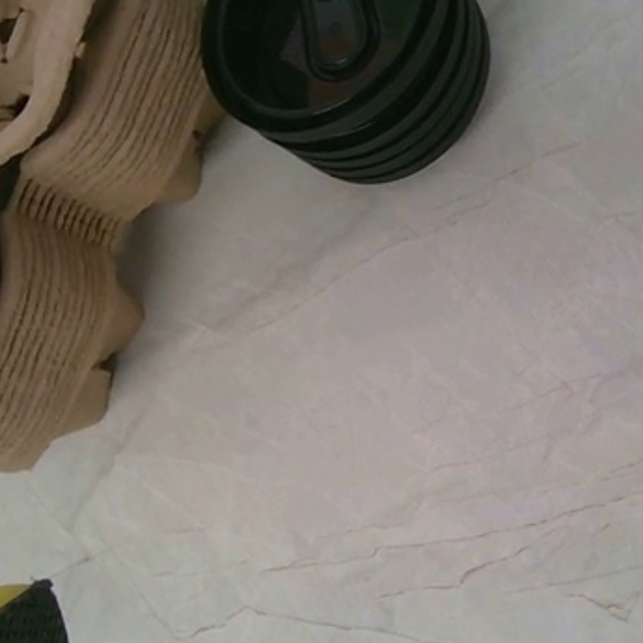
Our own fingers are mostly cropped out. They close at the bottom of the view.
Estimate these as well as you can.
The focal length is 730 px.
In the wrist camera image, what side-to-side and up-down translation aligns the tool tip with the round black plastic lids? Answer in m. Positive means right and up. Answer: [-0.024, 0.057]
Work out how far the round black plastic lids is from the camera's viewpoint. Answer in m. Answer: 0.251
